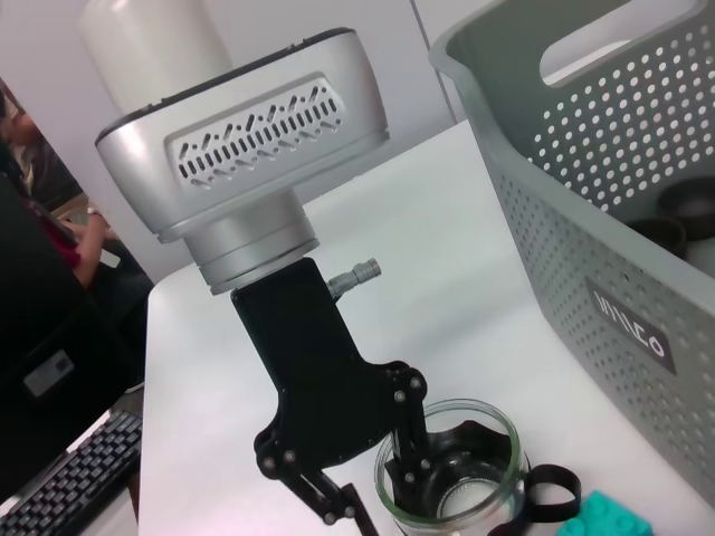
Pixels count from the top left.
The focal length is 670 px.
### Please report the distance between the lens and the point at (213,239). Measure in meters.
0.274

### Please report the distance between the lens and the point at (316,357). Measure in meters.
0.292

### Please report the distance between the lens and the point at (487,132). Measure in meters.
0.329

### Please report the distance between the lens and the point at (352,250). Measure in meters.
0.632

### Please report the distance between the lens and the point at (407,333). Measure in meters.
0.501

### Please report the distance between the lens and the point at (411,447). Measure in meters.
0.332

